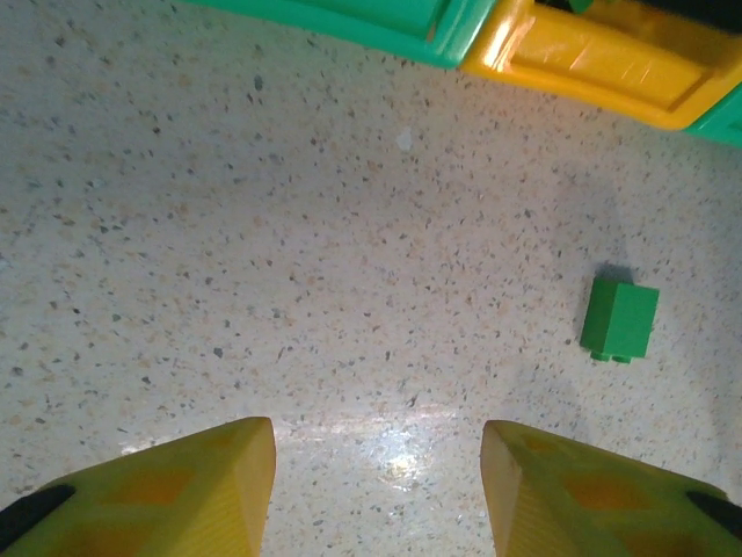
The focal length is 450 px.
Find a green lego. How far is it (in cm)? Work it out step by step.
Location: (620, 319)
Edges: (610, 358), (627, 282)
Size in the image = sqrt((627 - 610)**2 + (358 - 282)**2) = 78 px
Actual size ~ 4.0 cm
Distance from the camera = focal length * actual size / size in the image = 450 * 4.0 / 78 = 23.1 cm
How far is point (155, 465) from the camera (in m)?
0.070
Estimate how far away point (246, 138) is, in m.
0.172
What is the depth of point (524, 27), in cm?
15.5
